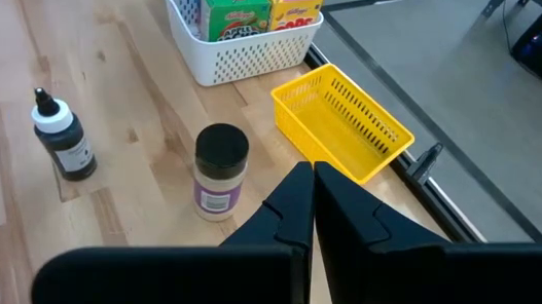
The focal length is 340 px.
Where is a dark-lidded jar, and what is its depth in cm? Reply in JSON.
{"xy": [222, 143], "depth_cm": 28.1}
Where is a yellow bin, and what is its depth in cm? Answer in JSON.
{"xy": [346, 134], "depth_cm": 45.5}
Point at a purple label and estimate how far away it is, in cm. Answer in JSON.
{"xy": [215, 201], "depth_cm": 31.8}
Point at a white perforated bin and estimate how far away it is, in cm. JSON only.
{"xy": [229, 61], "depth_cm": 42.5}
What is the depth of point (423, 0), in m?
2.574
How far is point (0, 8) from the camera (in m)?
0.468
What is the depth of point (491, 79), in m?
2.110
